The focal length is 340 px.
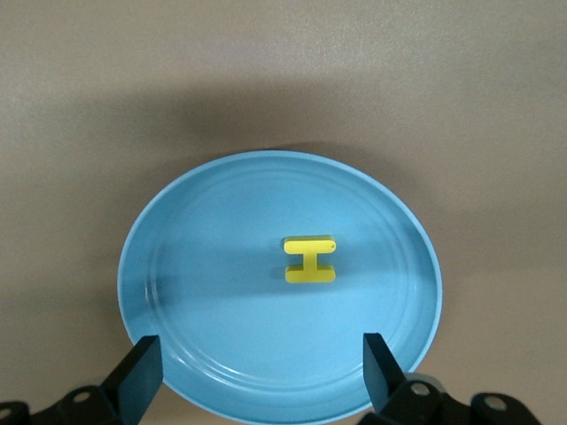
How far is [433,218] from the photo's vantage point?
0.697 feet

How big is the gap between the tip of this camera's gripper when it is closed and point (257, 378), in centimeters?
10.9

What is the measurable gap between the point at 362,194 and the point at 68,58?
182mm

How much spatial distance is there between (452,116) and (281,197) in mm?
108

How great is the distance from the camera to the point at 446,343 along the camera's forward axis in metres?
0.245

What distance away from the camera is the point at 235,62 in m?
0.186

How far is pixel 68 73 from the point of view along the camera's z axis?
0.629ft

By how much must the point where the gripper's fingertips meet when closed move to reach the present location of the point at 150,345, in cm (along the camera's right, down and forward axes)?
(-4.3, -0.7, -2.7)

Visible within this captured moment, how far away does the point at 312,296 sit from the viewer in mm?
229

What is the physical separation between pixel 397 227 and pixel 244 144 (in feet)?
0.335

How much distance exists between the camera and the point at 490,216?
21.1 cm

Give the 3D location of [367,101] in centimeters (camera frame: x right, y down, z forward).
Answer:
(4.6, -6.3, 19.1)

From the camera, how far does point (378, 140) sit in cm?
19.8

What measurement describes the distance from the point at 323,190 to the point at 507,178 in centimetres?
11.0

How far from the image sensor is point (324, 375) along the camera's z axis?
24.8cm

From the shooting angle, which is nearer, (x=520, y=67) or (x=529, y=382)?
(x=520, y=67)

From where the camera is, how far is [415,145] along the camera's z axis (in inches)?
7.79

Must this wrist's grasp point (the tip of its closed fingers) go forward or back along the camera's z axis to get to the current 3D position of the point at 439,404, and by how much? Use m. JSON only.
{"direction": "back", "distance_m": 0.066}

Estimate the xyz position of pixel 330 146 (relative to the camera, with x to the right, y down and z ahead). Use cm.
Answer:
(2.6, -3.9, 20.0)

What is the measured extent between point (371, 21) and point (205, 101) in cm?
9.9

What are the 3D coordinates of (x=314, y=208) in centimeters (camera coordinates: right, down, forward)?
(1.8, -0.3, 20.8)

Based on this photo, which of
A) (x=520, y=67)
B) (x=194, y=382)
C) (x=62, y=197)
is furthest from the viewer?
(x=194, y=382)

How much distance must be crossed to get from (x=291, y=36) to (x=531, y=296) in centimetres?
22.5

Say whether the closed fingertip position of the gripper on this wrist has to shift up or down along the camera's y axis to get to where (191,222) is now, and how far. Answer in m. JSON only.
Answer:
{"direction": "up", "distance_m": 0.054}

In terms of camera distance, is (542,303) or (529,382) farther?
(529,382)

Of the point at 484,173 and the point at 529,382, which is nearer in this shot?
the point at 484,173

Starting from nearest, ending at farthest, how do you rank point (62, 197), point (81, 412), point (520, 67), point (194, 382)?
point (81, 412)
point (520, 67)
point (62, 197)
point (194, 382)
